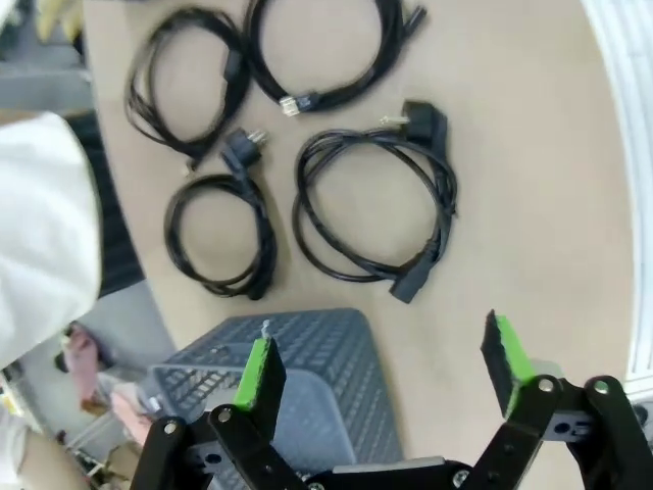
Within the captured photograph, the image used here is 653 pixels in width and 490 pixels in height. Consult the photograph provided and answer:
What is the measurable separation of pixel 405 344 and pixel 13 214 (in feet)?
1.691

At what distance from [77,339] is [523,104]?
3141 mm

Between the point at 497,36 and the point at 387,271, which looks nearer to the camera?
the point at 497,36

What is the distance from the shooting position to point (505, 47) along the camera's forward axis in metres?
0.257

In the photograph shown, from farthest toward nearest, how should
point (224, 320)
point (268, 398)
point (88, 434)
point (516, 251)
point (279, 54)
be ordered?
point (88, 434) → point (224, 320) → point (279, 54) → point (516, 251) → point (268, 398)

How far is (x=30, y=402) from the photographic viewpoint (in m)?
2.888

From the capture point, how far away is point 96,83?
1.409 ft

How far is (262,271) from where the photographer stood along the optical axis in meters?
0.379

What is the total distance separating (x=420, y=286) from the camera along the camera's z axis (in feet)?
1.050

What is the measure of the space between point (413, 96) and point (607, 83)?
7.12 inches

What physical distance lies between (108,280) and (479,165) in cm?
58.3

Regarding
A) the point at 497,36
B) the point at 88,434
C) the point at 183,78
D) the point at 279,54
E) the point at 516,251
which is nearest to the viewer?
the point at 497,36

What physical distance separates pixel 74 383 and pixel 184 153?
2.791 m

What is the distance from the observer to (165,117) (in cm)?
40.2

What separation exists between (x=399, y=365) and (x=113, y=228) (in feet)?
1.566

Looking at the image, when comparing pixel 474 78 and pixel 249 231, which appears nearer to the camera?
pixel 474 78

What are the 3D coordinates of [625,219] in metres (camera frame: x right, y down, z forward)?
(0.271, -0.028, 0.259)

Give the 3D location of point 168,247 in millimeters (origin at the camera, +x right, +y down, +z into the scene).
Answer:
(-197, -4, 430)

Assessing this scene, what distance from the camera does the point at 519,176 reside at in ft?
0.944

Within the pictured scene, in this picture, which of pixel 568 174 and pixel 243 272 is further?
pixel 243 272

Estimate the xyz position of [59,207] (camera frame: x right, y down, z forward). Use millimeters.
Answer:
(-376, -60, 422)

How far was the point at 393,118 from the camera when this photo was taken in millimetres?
304

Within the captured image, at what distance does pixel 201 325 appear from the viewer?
0.485 meters
